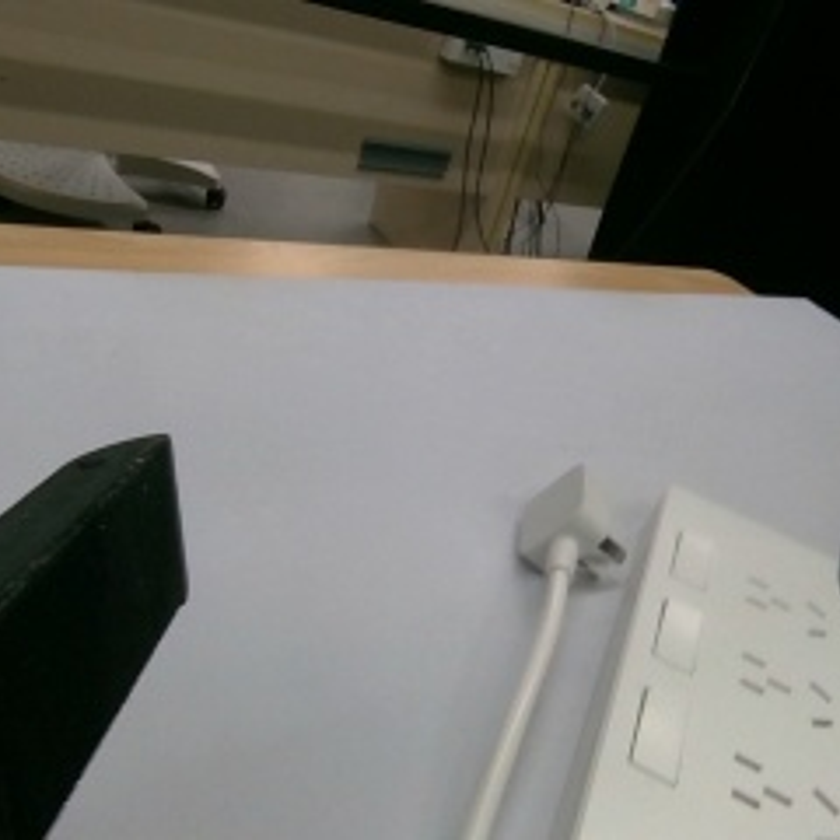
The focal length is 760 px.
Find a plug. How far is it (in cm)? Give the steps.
Position in the image: (565, 512)
Endpoints: (519, 554), (607, 510)
Apparent size = √((607 - 519)² + (554 - 510)²) = 98 px
Actual size ≈ 3.7 cm
Distance = focal length · actual size / apparent size = 760 · 3.7 / 98 = 28.7 cm
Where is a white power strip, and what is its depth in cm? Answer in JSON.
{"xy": [729, 750], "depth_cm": 22.2}
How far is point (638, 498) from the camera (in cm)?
36.0
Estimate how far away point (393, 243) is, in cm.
209.0
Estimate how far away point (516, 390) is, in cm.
41.5
